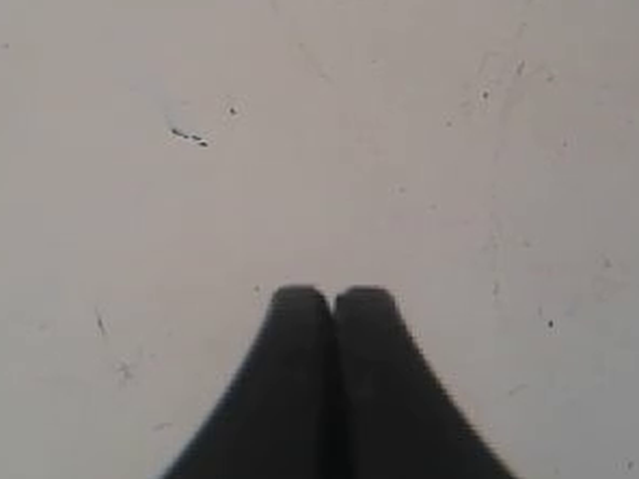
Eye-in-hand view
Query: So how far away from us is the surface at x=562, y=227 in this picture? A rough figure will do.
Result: approx. 29 centimeters
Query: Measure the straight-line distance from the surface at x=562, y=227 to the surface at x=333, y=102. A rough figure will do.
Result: approx. 8 centimeters
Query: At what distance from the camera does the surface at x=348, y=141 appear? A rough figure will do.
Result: approx. 31 centimeters
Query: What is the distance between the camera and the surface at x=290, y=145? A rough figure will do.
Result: approx. 31 centimeters
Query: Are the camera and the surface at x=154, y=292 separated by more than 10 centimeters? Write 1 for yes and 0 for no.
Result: 1
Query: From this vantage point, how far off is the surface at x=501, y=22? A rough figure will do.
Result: approx. 34 centimeters
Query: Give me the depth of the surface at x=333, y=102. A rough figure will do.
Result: approx. 32 centimeters
